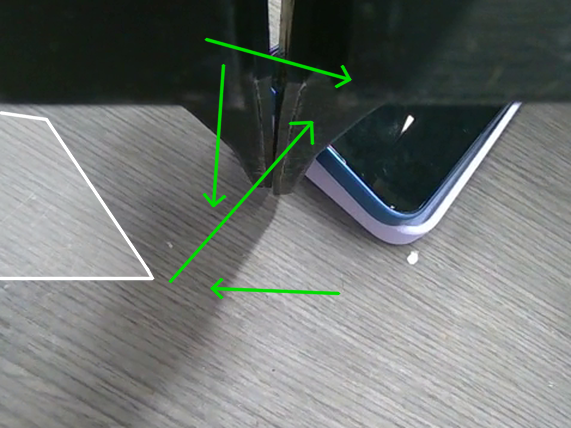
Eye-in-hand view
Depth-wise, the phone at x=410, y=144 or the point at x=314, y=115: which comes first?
point at x=314, y=115
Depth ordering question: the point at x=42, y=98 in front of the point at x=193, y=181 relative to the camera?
yes
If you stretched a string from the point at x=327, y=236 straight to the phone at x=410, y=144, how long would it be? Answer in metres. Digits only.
0.043
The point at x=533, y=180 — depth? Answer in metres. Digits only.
0.195
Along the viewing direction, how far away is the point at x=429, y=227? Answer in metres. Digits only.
0.163
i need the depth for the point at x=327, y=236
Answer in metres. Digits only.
0.156
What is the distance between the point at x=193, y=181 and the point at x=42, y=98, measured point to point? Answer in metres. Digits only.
0.117
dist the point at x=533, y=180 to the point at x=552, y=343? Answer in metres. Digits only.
0.068
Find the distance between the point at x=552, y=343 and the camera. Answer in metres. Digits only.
0.163
